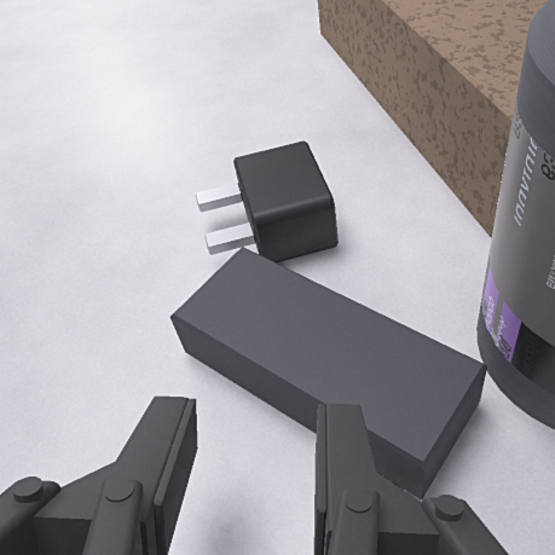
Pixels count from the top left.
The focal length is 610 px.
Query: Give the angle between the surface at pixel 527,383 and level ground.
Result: 89 degrees
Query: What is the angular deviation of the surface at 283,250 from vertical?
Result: 0 degrees
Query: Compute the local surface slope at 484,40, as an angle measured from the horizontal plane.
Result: 0 degrees
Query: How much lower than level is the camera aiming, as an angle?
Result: 48 degrees
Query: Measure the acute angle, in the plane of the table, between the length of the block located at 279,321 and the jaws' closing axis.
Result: 34 degrees
